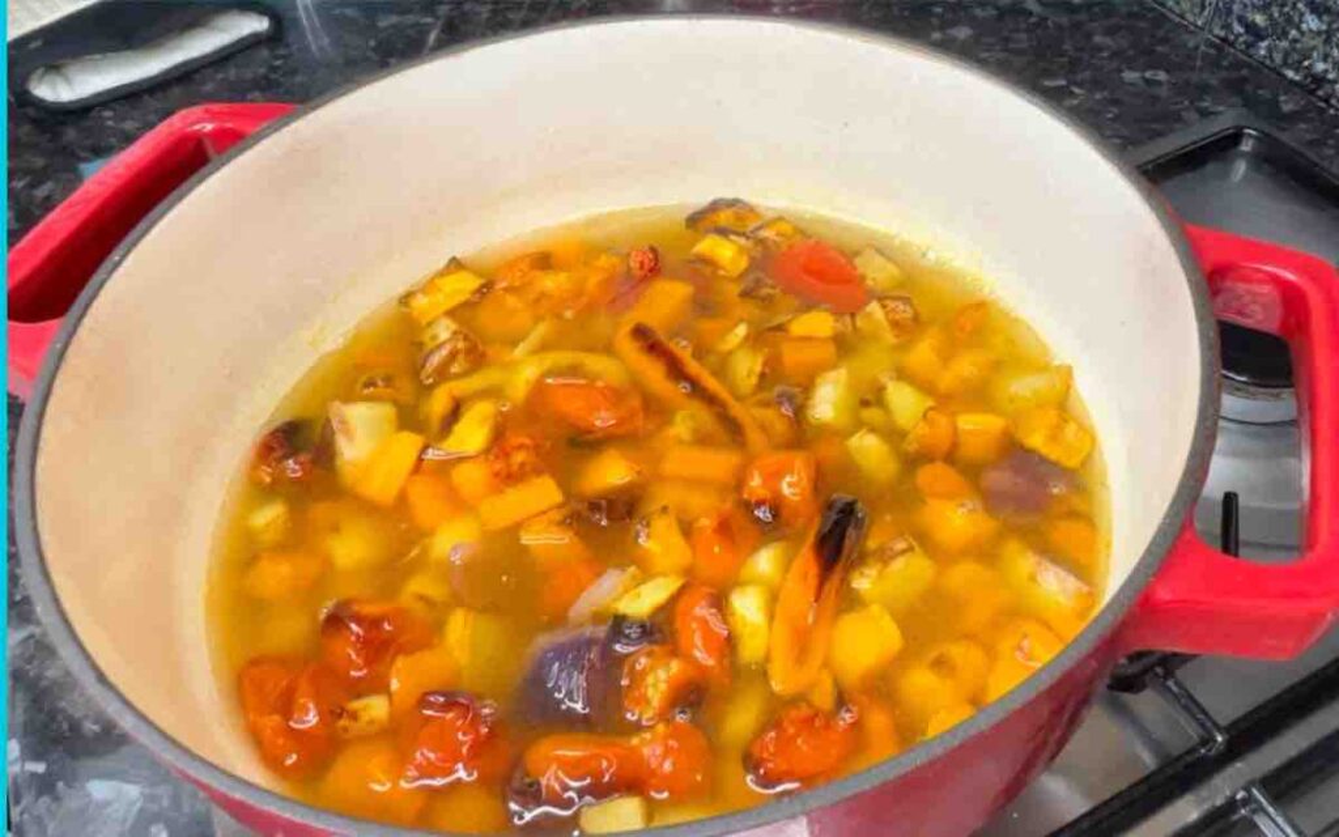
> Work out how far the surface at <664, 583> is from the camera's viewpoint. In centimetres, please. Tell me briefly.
Roughly 50.8cm.
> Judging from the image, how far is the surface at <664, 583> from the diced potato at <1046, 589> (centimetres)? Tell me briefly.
Approximately 9.2cm.
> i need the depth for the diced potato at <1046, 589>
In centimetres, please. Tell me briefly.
Roughly 50.7cm from the viewpoint.
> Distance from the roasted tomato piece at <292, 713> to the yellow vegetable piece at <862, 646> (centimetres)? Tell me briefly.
Estimated: 13.5cm.
